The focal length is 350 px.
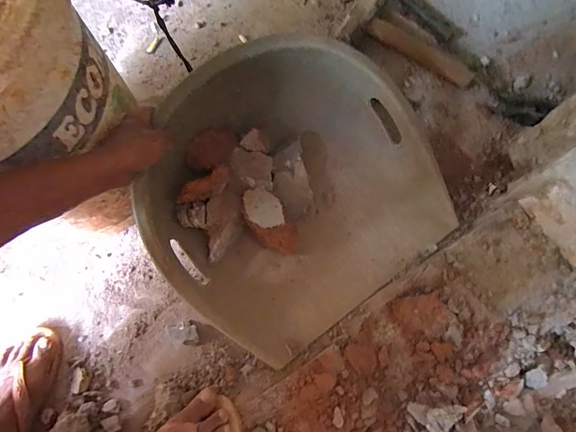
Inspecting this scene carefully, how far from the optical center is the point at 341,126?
1.906ft

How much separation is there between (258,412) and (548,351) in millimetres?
421

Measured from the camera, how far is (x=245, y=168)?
55.6 centimetres

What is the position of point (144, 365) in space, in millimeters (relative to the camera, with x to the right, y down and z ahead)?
(-220, 230, 536)

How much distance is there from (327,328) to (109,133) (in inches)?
15.34

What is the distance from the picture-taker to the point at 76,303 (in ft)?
1.86

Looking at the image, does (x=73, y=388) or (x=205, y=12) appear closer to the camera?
(x=73, y=388)

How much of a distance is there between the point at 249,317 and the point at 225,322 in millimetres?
35

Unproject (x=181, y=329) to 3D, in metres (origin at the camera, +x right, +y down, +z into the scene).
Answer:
(-0.166, 0.178, 0.546)

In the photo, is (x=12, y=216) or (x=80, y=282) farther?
(x=80, y=282)

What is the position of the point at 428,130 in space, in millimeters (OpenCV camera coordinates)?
(240, -145, 598)

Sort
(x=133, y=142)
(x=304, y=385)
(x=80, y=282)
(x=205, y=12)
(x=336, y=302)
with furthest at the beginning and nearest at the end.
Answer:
1. (x=205, y=12)
2. (x=80, y=282)
3. (x=336, y=302)
4. (x=304, y=385)
5. (x=133, y=142)

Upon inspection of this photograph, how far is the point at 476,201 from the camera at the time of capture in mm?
567

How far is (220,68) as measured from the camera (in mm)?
479

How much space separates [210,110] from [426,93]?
0.37 metres

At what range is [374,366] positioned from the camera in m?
0.48

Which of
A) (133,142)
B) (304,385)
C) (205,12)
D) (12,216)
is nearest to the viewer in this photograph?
(12,216)

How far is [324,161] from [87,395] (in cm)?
51.5

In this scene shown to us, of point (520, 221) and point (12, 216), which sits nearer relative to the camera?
point (12, 216)

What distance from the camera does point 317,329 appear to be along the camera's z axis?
0.51 meters

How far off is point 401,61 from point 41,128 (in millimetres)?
551

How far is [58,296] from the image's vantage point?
57.4 centimetres

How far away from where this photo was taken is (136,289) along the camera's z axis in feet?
1.89
